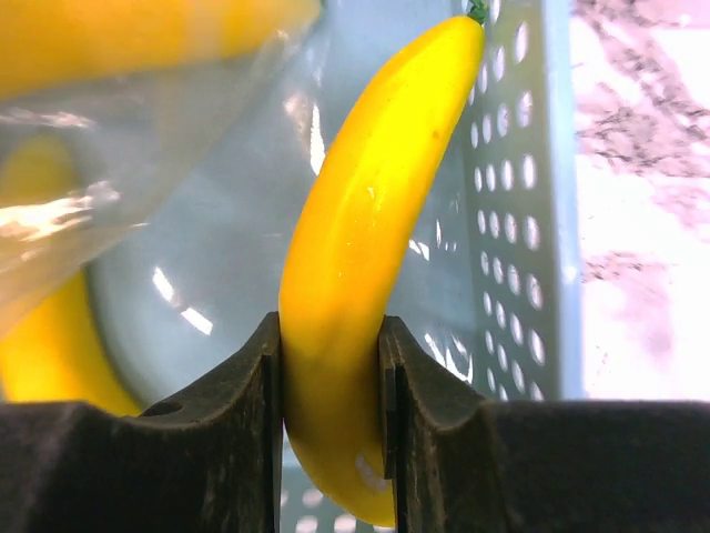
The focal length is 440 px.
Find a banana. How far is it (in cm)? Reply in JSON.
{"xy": [366, 222], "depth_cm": 10.7}
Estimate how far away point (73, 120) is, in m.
0.171
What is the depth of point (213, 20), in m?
0.162
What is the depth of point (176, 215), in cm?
18.3
